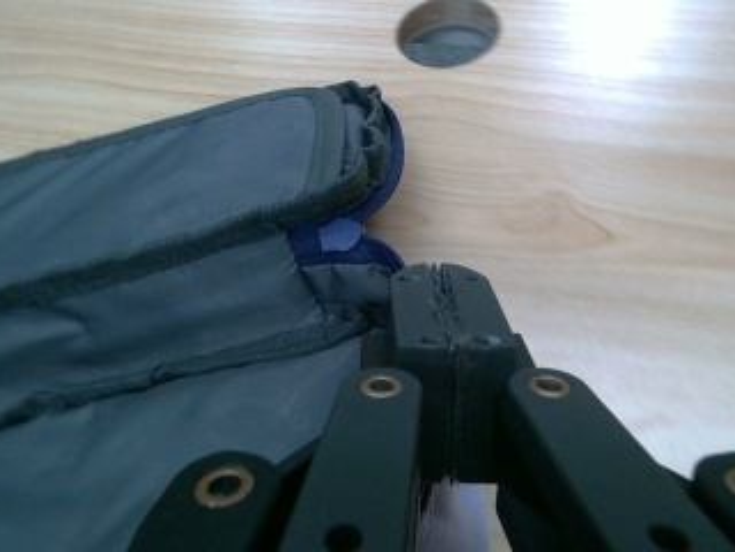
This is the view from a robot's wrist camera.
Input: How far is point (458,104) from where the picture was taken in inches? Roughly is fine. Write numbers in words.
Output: Nine inches.
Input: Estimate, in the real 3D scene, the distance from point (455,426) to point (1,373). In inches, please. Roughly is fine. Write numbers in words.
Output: Seven inches.
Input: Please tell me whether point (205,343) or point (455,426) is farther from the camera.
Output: Point (205,343).
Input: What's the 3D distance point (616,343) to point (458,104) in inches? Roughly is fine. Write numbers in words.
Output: Five inches.
